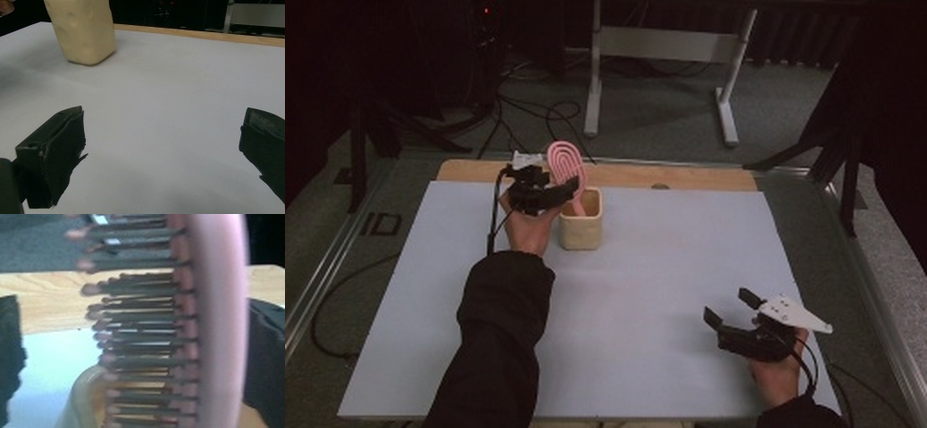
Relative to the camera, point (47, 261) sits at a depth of 1.33 metres.
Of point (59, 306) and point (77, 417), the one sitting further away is point (59, 306).
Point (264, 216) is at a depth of 1.41 metres.
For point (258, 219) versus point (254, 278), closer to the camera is point (254, 278).
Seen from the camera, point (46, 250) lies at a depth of 1.38 metres.
